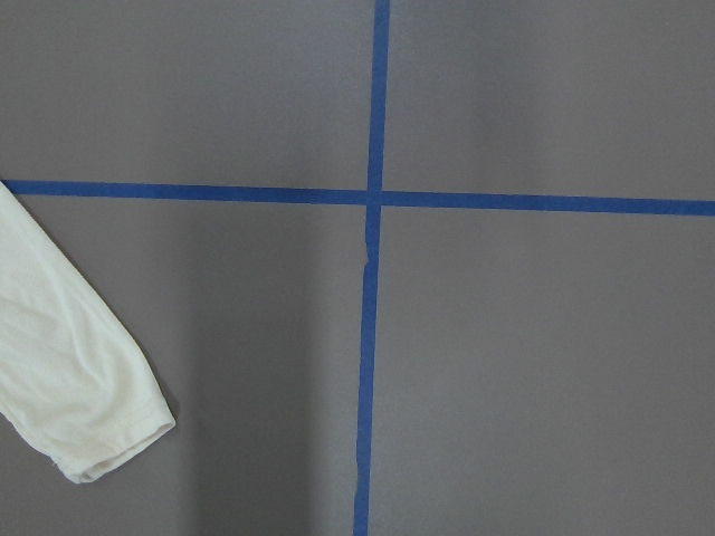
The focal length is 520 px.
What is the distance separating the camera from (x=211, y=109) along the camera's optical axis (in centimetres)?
35.0

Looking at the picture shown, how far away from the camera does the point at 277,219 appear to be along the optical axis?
350mm

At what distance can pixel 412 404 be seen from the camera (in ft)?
1.15

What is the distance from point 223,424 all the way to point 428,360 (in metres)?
0.15

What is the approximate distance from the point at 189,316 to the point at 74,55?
196mm

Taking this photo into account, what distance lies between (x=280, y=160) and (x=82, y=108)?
0.466 feet

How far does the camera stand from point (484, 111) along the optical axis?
0.34 metres

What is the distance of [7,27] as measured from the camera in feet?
1.16

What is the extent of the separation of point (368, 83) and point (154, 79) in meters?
0.14

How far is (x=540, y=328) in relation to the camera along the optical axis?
13.53 inches

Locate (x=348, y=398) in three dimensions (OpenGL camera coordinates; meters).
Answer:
(-0.007, -0.090, -0.351)

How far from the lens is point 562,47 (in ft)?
1.11

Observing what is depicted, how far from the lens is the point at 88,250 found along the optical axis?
0.36m

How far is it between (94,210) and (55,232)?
0.03 m

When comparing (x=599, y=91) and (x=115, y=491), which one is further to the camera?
(x=115, y=491)

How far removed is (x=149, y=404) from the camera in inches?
13.88

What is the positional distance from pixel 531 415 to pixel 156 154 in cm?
30.8

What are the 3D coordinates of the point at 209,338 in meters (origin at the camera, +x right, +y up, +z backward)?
(-0.102, -0.050, -0.354)

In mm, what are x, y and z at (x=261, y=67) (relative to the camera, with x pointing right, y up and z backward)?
(-65, 134, -347)

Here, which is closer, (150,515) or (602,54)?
(602,54)
